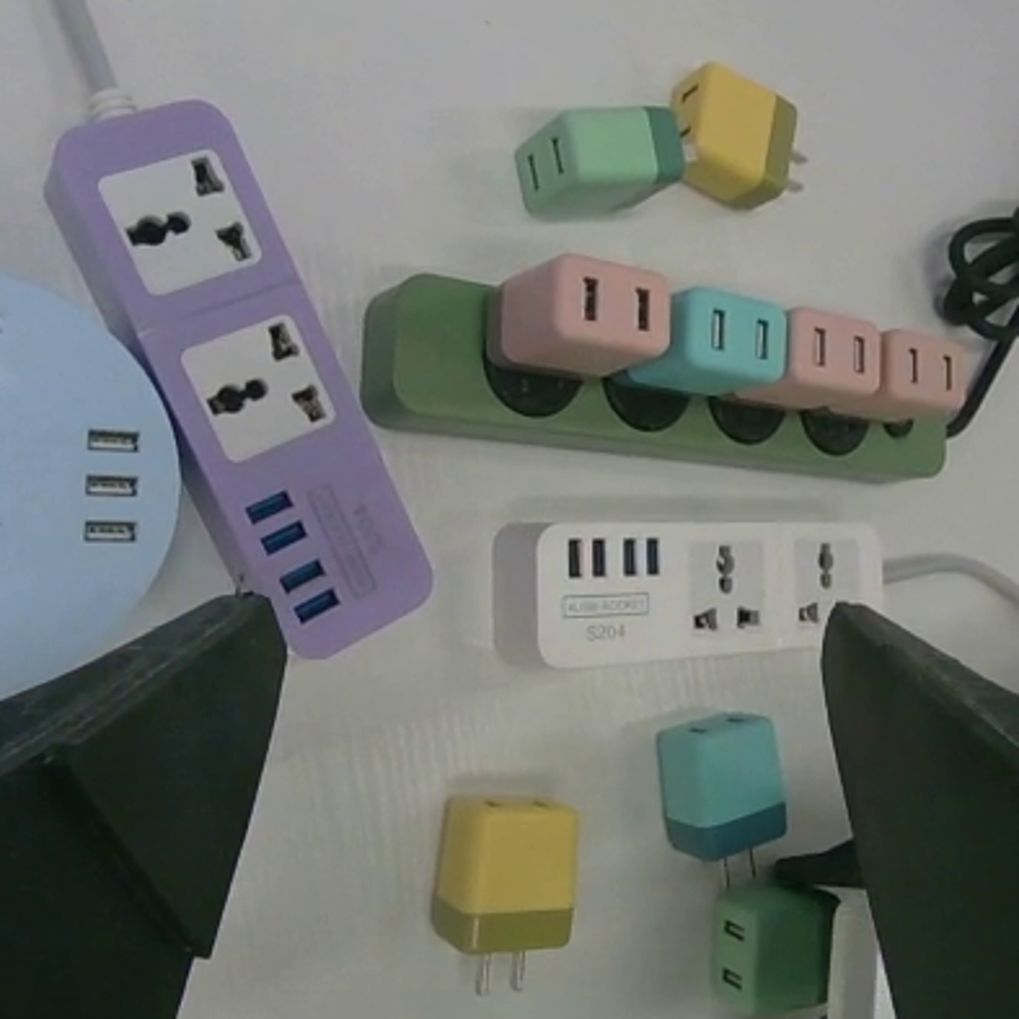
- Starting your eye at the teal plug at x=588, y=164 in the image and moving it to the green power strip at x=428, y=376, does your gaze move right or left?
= left
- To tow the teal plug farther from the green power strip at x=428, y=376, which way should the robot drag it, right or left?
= right
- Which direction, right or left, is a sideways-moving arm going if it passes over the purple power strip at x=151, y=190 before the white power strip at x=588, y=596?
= right
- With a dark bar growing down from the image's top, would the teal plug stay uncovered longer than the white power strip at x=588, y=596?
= no
